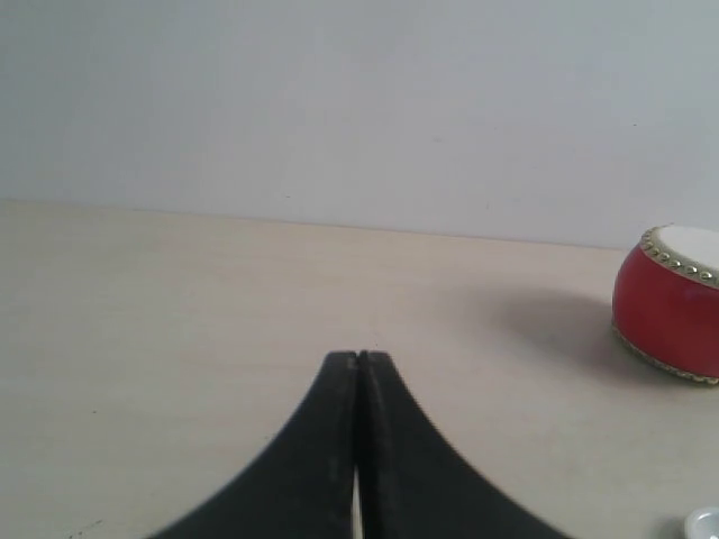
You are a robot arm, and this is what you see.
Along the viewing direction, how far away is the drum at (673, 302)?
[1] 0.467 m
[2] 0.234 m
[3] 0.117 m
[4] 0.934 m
[1]
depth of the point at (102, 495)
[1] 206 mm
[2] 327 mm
[2]
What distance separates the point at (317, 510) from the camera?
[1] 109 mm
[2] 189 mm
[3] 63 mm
[3]
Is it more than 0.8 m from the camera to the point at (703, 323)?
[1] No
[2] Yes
[1]
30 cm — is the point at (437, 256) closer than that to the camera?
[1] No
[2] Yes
[1]
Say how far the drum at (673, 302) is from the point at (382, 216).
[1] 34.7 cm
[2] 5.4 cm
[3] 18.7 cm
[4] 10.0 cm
[1]
